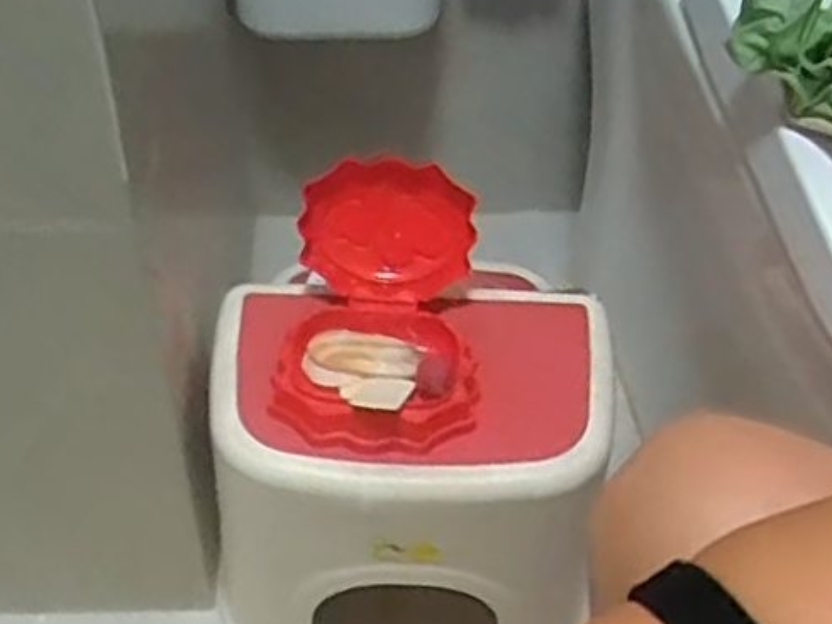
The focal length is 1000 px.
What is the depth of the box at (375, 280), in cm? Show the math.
Edge pixels: (375, 158), (375, 455)
True size ≈ 19.6 cm
Size in the image = 455 - 158 = 297 px
Distance from the camera = focal length * true size / size in the image = 1000 * 19.6 / 297 = 66.0 cm
